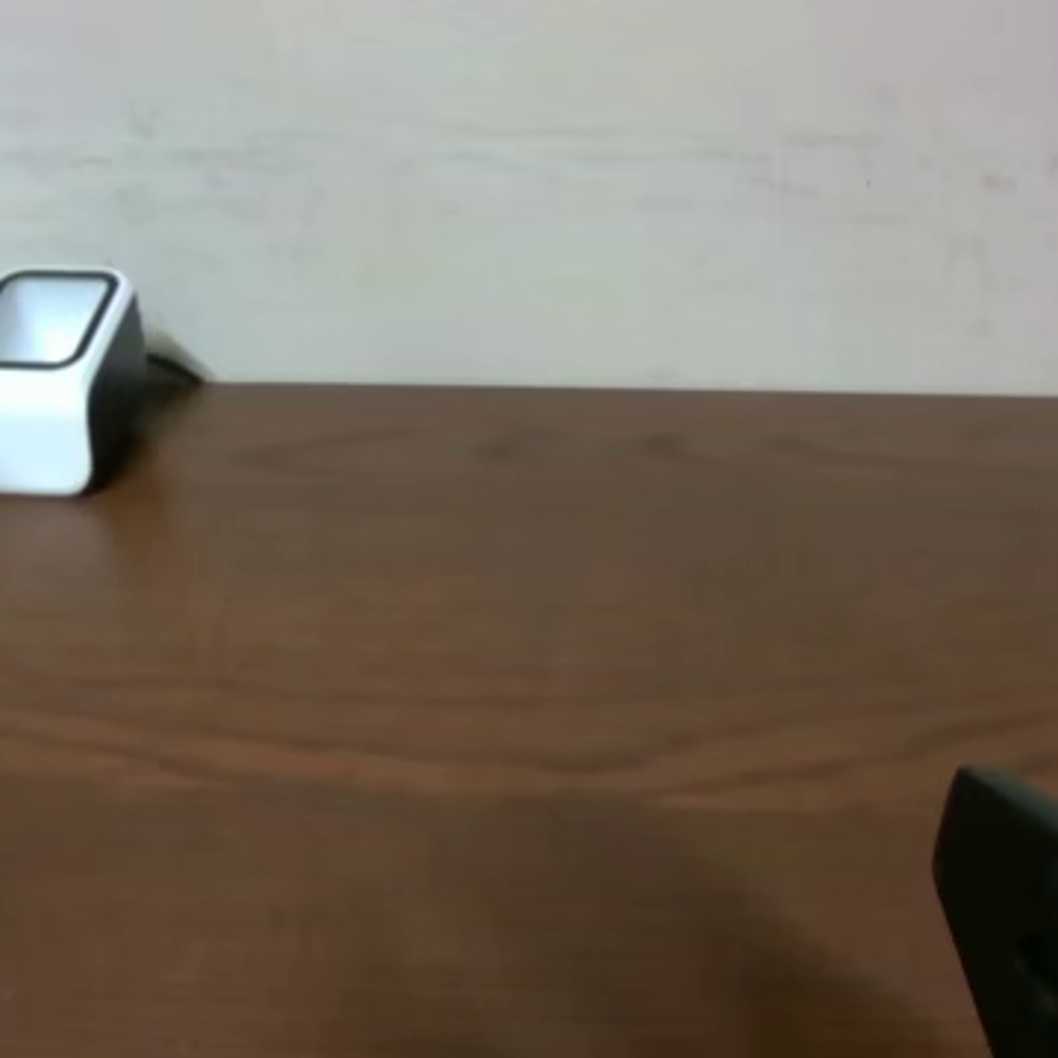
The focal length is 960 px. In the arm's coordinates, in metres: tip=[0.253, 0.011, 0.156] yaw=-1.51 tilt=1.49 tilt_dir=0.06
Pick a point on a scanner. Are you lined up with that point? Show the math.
Scanner: pixel (36, 389)
Where the gripper would land if it went straight down: below the picture
Error right in the picture ≈ -0.199 m
Error up in the picture ≈ 0.373 m
Picture right, in the arm's axes = (cos(yaw), sin(yaw)) = (cos(-1.51), sin(-1.51)) = (0.061, -0.998)
Picture up, in the arm's axes = (-sin(yaw), cos(yaw)) = (0.998, 0.061)
Move = error right * picture right + error up * picture up = -0.199 * (0.061, -0.998) + 0.373 * (0.998, 0.061) = (0.360, 0.221) m
Target = tip + move = (0.253, 0.011) + (0.360, 0.221) = (0.613, 0.232) m
Distance to move = sqrt(0.360^2 + 0.221^2) = 0.422 m
Lined up (within 0.02 m)? 0.422 >= 0.02, so no
